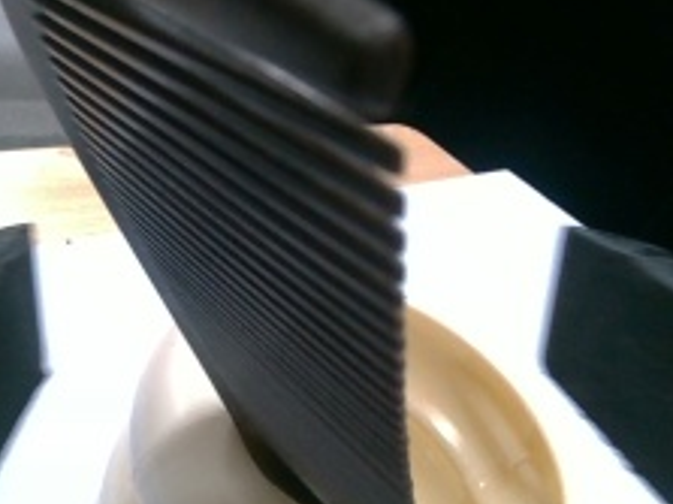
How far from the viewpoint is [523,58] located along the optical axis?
124.3 cm

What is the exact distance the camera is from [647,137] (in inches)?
44.71

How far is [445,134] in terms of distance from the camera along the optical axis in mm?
1387

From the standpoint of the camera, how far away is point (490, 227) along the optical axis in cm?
47.5

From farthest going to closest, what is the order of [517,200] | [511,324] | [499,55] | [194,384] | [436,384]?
[499,55]
[517,200]
[511,324]
[436,384]
[194,384]

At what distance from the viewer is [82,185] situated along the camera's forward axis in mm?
350

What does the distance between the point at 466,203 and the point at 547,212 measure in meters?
0.081

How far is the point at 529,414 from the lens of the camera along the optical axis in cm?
16.2

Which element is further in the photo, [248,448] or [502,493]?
[502,493]

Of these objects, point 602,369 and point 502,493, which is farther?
point 502,493

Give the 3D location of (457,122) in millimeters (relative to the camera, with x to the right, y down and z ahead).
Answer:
(232, -258, 1362)

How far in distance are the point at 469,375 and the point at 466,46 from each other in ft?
4.053

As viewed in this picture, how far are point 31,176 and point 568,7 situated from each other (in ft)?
3.507

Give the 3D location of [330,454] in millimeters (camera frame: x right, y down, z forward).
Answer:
(-1, 25, 81)

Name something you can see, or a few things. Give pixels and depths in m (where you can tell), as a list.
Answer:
- black comb (251, 236)
- cream ribbed holder (493, 481): 0.166 m

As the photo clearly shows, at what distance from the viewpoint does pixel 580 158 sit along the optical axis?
1209 mm

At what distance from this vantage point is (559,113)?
3.994ft

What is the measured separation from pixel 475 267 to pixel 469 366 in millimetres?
257
